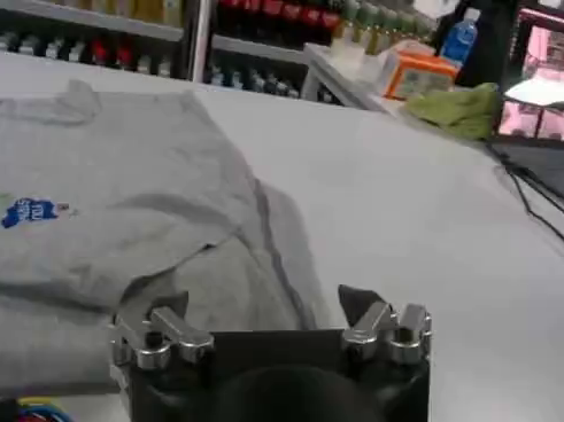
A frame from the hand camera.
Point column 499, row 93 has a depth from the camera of 70.1 centimetres.
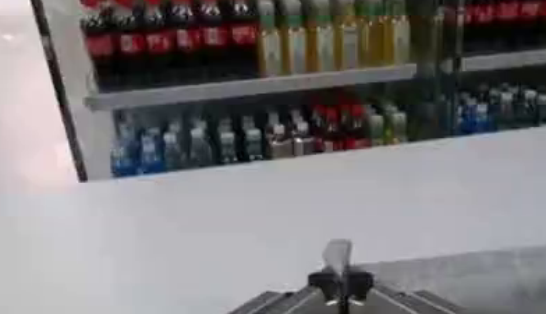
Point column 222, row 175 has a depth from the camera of 50.6 centimetres.
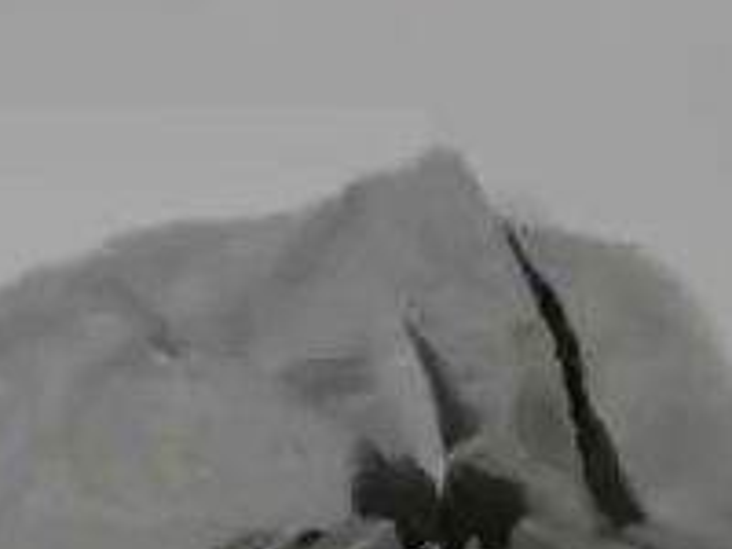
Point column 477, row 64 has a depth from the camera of 41.0 centimetres.
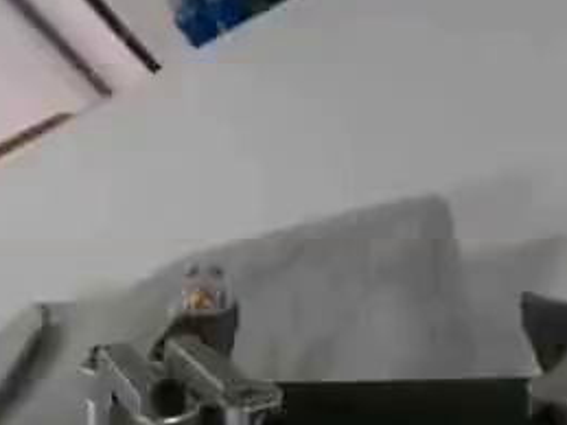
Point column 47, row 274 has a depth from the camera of 49.4 centimetres.
